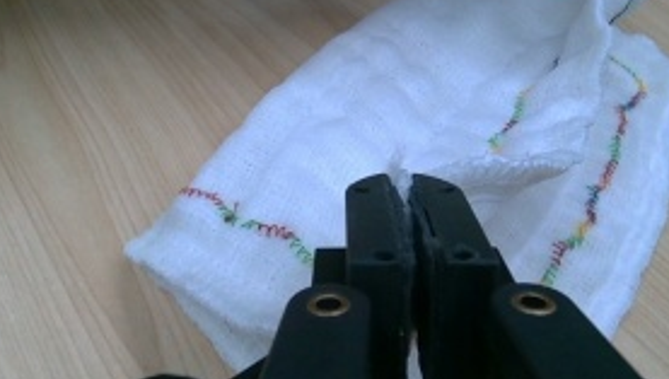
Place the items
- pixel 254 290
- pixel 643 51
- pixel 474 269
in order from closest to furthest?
pixel 474 269 → pixel 254 290 → pixel 643 51

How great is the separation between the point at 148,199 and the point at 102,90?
56mm

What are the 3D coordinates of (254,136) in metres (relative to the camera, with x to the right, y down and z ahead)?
(-0.030, -0.020, 0.199)

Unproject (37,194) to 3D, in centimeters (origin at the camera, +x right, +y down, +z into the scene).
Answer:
(-10.2, 0.2, 18.5)

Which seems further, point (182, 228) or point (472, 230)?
point (182, 228)

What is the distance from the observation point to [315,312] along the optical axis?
68 mm

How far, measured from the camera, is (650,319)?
18.9cm

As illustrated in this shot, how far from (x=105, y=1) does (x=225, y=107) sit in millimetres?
84

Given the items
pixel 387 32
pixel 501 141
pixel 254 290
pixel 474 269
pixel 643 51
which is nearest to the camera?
pixel 474 269

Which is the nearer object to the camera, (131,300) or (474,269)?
(474,269)

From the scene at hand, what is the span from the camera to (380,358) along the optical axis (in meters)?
0.076

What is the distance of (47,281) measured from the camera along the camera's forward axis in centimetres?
16.9

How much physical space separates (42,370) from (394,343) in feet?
0.412

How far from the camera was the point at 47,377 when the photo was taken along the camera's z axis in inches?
6.06

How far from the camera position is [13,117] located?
0.200m

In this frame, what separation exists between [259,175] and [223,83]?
55 millimetres

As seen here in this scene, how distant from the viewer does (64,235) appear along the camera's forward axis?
0.178 metres

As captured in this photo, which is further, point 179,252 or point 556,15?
point 556,15

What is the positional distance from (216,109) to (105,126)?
1.66 inches

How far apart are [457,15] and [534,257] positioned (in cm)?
12.5

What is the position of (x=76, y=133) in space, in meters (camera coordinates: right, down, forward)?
(-0.097, -0.021, 0.200)

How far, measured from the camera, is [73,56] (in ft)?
0.724

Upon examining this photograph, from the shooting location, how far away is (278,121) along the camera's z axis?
0.668ft
